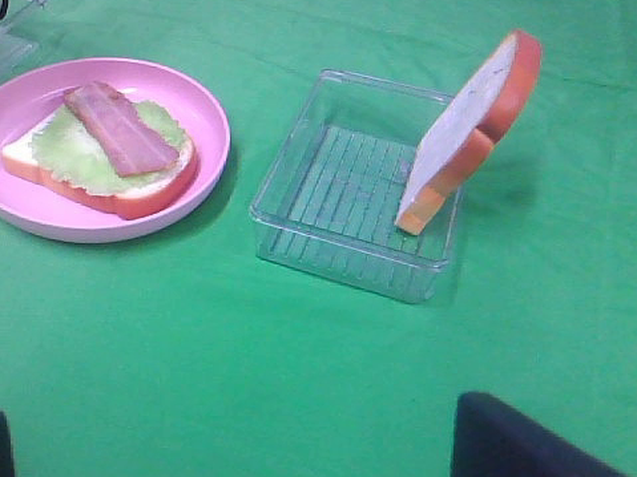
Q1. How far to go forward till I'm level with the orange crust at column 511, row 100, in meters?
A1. ~0.315 meters

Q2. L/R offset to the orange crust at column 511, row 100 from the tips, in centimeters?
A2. 18.2 centimeters right

